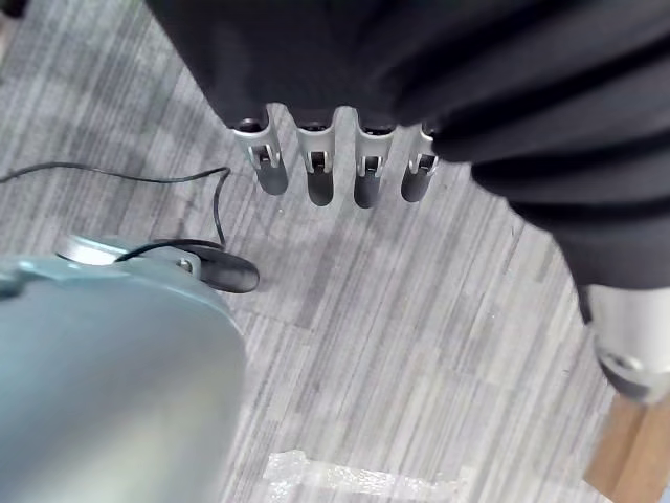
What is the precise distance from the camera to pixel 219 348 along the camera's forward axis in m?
0.20

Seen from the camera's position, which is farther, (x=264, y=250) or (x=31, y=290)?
(x=264, y=250)

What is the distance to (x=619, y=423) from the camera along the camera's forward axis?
0.86m

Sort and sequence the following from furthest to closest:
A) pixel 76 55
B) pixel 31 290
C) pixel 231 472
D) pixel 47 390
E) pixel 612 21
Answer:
pixel 231 472, pixel 76 55, pixel 31 290, pixel 47 390, pixel 612 21

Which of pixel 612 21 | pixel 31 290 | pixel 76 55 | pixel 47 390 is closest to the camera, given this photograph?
pixel 612 21

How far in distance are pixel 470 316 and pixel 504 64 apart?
2.583 ft

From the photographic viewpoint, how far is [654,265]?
2.50 inches

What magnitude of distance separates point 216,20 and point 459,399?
2.899 feet

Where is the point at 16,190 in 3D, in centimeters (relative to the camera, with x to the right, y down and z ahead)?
(-54.9, -13.5, 54.7)

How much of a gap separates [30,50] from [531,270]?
1.07 m

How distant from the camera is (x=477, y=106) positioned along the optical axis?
60 mm

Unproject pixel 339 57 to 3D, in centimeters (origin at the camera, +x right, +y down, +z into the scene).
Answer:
(-0.1, -4.4, 6.8)

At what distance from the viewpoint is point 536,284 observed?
79.9 centimetres

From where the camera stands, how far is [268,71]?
0.08 m

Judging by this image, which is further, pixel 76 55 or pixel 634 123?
pixel 76 55

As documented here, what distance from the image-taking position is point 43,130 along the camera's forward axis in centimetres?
54.6

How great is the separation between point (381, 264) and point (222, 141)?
39.4cm

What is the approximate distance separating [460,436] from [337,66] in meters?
0.93

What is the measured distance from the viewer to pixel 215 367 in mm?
191

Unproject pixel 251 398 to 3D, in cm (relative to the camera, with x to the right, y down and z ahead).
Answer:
(-18.9, 26.8, 68.4)

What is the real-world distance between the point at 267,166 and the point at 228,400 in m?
0.14

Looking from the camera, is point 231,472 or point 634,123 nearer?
point 634,123

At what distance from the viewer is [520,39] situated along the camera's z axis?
5.0cm
